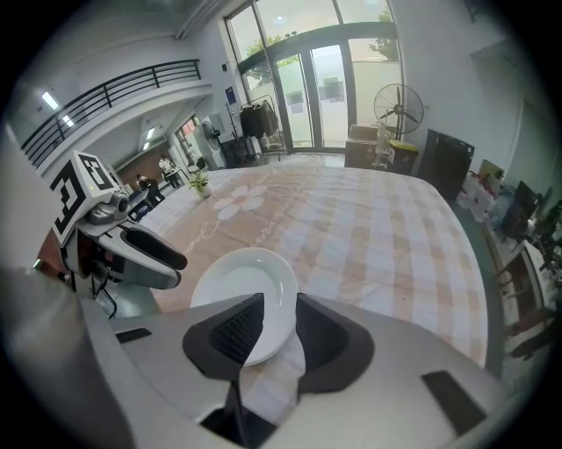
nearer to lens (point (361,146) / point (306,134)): point (361,146)
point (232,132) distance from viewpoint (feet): 9.8
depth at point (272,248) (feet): 0.7
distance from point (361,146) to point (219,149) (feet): 11.4
